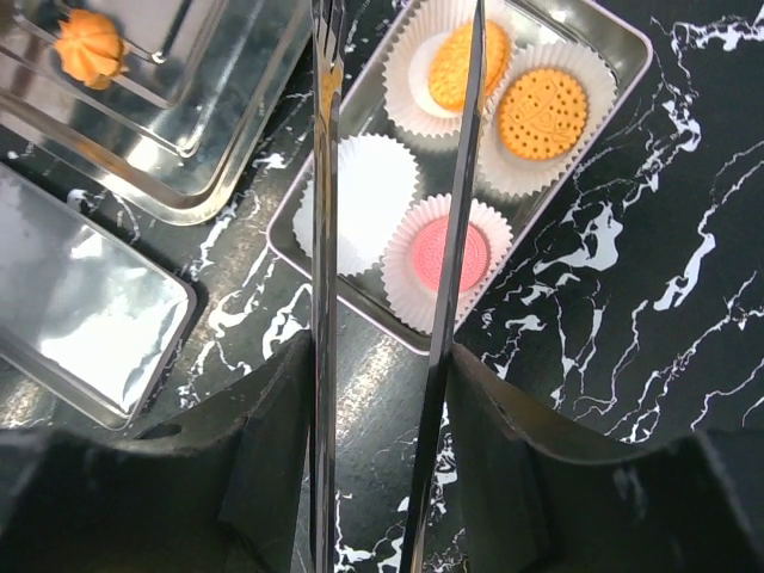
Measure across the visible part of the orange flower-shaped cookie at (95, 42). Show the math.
Actual size ≈ 4.3 cm
Endpoints: (66, 72), (113, 25)
Apparent size = √((113 − 66)² + (72 − 25)²) = 66 px
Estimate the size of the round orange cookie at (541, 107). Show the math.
Actual size ≈ 4.8 cm
Endpoints: (541, 68), (541, 159)
Apparent size = 159 − 68 = 91 px
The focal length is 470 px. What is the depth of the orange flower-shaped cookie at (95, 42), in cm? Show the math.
Distance = focal length × actual size ÷ apparent size = 470 × 4.3 ÷ 66 = 30.6 cm
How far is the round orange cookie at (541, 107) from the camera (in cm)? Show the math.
Distance = focal length × actual size ÷ apparent size = 470 × 4.8 ÷ 91 = 24.8 cm
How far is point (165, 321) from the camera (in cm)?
31.9
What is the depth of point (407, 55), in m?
0.255
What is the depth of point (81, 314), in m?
0.328
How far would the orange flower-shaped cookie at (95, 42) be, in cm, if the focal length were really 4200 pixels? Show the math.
Distance = focal length × actual size ÷ apparent size = 4200 × 4.3 ÷ 66 = 273.6 cm
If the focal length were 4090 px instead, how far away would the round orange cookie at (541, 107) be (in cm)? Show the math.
Distance = focal length × actual size ÷ apparent size = 4090 × 4.8 ÷ 91 = 215.7 cm
